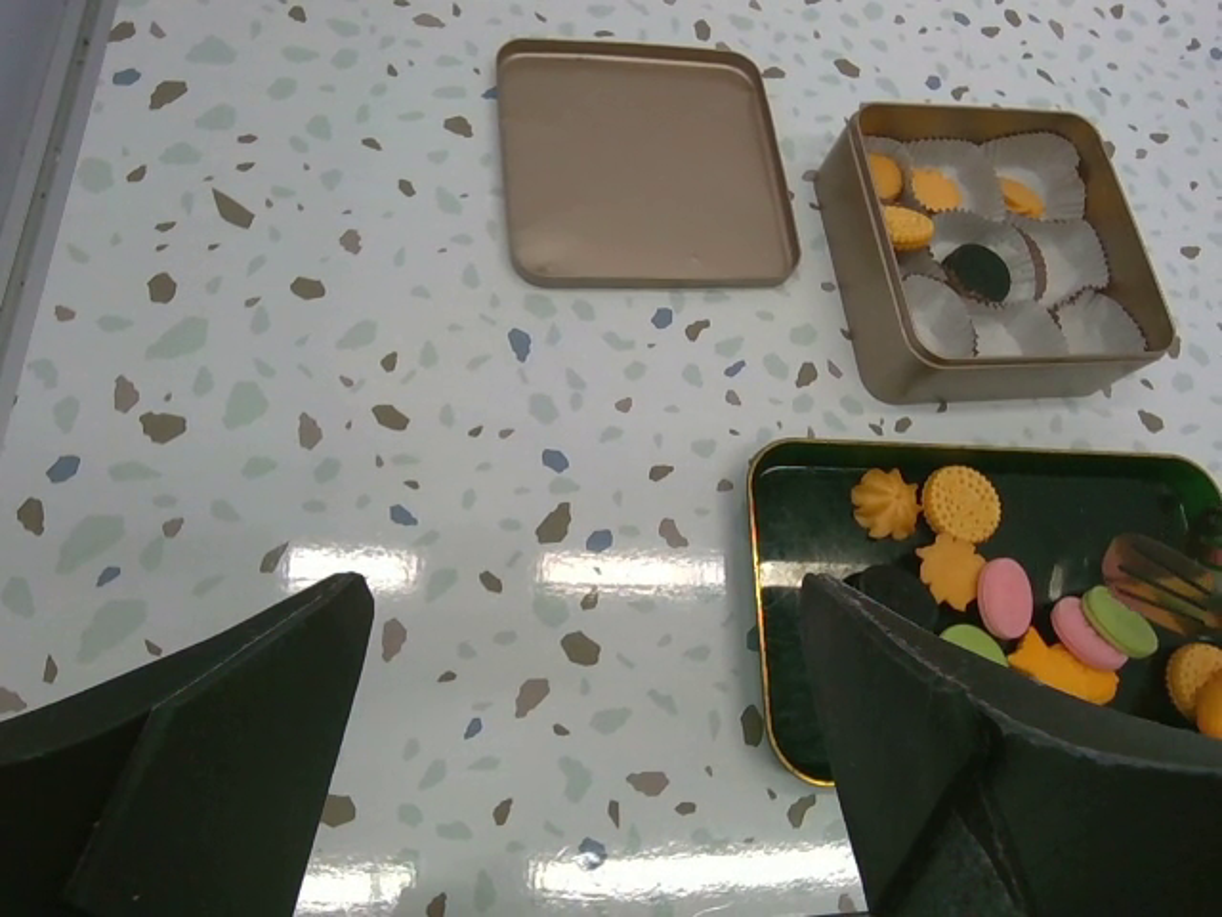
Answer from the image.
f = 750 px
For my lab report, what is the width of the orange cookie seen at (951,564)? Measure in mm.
~34 millimeters
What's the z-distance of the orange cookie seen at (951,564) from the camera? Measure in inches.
~16.4 inches
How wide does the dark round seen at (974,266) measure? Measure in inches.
~1.8 inches
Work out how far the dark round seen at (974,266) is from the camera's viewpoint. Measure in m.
~0.494 meters
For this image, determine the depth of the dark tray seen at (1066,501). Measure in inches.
~18.2 inches
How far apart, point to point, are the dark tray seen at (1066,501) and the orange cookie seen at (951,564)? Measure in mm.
~109 millimeters
